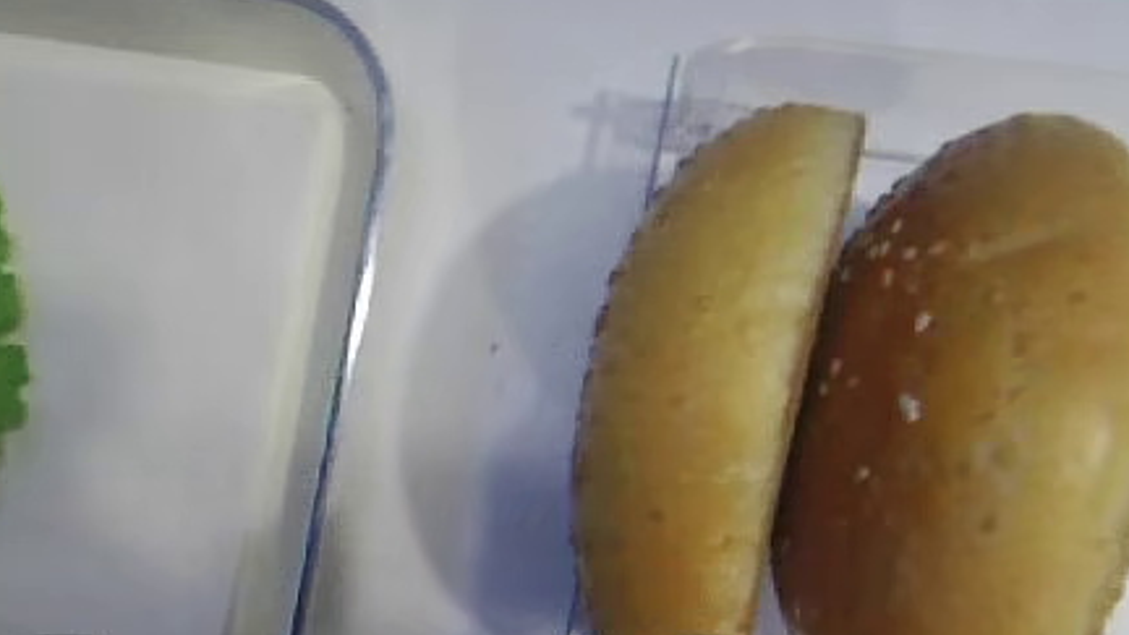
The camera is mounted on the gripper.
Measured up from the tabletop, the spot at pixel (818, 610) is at 0.07 m.
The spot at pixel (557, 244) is 0.00 m above the tabletop.
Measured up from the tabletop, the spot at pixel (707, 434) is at 0.10 m.
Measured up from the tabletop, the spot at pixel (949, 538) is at 0.09 m.
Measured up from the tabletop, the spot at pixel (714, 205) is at 0.09 m.
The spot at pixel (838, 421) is 0.08 m above the tabletop.
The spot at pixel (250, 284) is 0.00 m above the tabletop.
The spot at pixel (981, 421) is 0.09 m above the tabletop.
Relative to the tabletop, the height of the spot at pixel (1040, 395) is 0.10 m.
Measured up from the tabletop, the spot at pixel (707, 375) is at 0.10 m.
